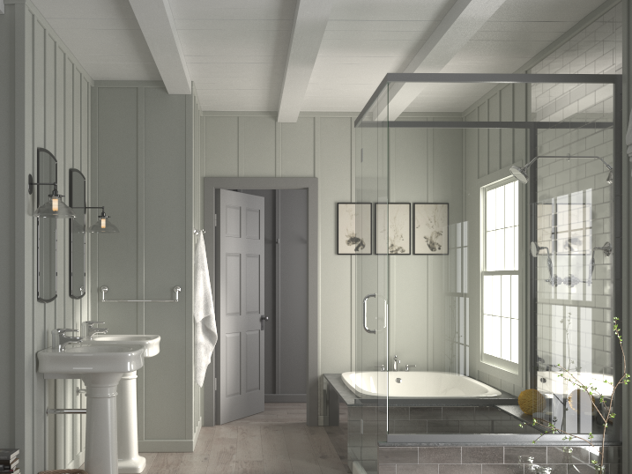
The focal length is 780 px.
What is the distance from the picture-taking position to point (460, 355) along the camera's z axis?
160 inches

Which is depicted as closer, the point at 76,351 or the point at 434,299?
the point at 434,299

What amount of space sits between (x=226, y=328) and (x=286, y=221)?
5.52ft

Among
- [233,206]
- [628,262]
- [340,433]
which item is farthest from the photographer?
[233,206]

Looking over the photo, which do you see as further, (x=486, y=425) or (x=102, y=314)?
(x=102, y=314)

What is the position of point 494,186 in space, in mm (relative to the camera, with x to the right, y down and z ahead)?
(921, -259, 4121)

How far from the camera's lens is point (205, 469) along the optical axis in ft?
17.1

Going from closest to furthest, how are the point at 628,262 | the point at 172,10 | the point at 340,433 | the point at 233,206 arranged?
the point at 628,262 < the point at 172,10 < the point at 340,433 < the point at 233,206

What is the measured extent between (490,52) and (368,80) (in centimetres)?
101

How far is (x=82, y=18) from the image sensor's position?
443 centimetres

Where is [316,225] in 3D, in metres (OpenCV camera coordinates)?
(0.00, -0.09, 6.90)

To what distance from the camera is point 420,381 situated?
4.03m

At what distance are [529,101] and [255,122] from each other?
323cm

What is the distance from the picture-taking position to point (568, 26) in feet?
15.6

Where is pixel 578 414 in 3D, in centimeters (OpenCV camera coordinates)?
(136, 92, 409)

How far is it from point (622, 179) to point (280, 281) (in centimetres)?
457

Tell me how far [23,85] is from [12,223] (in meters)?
0.72

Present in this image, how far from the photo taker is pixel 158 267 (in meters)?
5.77

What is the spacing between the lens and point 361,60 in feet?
17.7

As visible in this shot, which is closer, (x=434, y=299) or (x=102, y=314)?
(x=434, y=299)

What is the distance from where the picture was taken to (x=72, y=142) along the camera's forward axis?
5139mm

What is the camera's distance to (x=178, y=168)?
583cm

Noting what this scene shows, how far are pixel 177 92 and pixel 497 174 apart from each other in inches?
106
